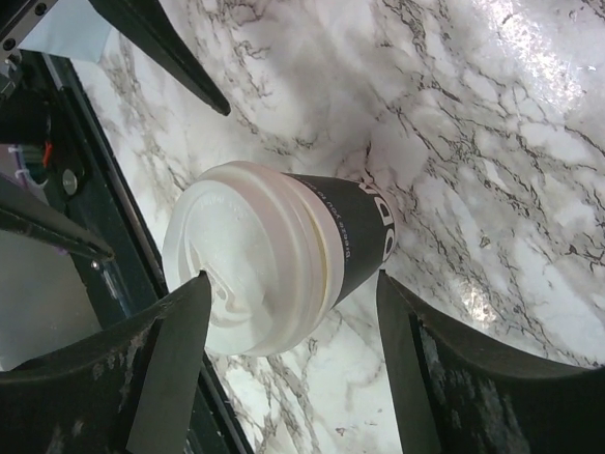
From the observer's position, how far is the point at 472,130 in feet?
0.74

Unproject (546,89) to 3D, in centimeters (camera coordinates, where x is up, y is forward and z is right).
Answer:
(7.0, 20.4, 12.4)

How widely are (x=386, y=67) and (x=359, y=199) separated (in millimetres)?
91

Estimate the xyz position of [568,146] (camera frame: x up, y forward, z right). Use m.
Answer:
(0.041, 0.202, 0.134)

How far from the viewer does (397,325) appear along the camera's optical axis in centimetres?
11.6

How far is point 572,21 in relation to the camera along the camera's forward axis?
0.637 feet

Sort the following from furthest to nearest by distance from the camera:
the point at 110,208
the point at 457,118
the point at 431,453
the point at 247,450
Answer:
the point at 110,208
the point at 247,450
the point at 457,118
the point at 431,453

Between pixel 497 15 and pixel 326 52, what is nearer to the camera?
pixel 497 15

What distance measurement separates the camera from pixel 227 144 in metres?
0.34

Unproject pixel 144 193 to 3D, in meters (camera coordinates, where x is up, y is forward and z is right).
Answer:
(0.034, 0.410, -0.158)

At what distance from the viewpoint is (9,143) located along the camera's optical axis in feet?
1.51

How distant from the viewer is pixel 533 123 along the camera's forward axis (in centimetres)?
21.0

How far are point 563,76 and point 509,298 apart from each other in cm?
12.0

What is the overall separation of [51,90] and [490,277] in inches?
20.01

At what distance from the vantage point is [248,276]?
169 mm

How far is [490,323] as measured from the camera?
0.773 ft

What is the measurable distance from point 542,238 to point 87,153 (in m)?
0.45

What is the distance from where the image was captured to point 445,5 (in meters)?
0.23

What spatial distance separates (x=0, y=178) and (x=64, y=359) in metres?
0.13

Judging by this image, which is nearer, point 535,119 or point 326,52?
point 535,119

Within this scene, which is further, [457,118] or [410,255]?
[410,255]

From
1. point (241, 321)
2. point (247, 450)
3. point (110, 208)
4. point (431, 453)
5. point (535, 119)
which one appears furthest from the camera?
point (110, 208)

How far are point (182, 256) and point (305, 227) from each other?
0.08 metres
